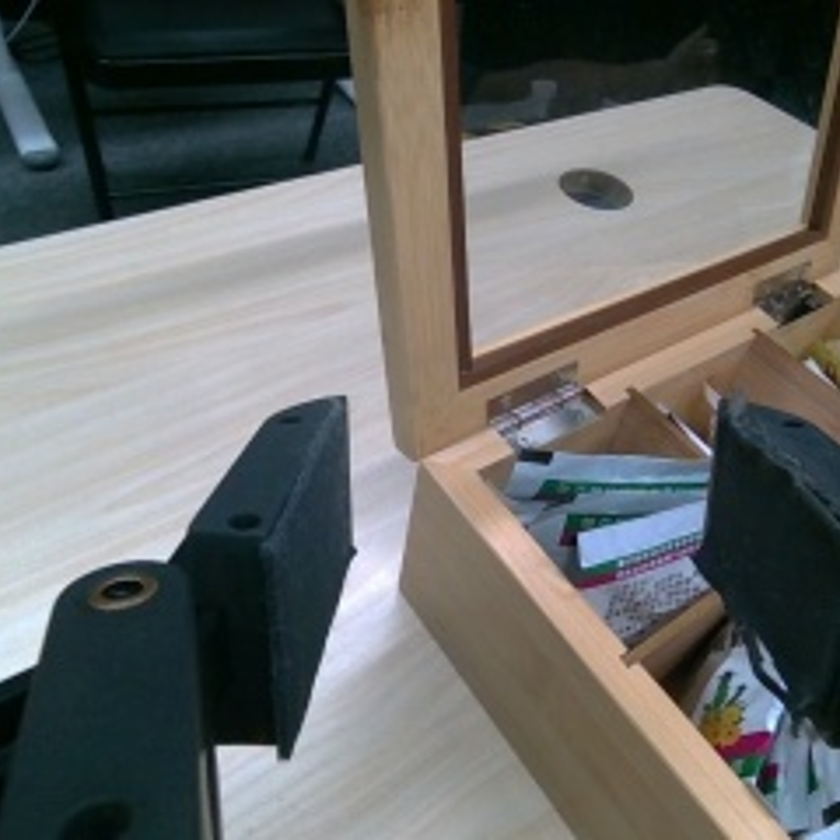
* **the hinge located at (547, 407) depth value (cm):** 24.6
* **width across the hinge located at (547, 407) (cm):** 2.0
